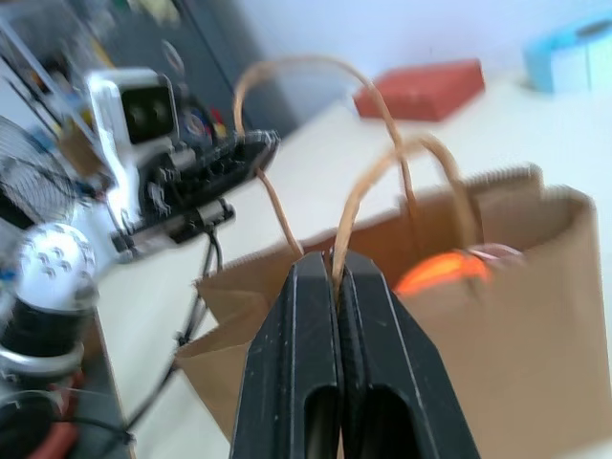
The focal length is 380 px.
closer to camera (pixel <243, 166> vs pixel <21, 427>):
pixel <243, 166>
relative depth pixel <32, 251> wrt pixel <539, 270>:
14.5cm
pixel <32, 251> distance from pixel <324, 353>:
29.5cm
pixel <539, 270> to pixel <152, 144> dist:
22.4cm
depth order pixel <177, 148> vs pixel <324, 353> - farther:
pixel <177, 148>
pixel <152, 144> depth (from camera):
24.5cm
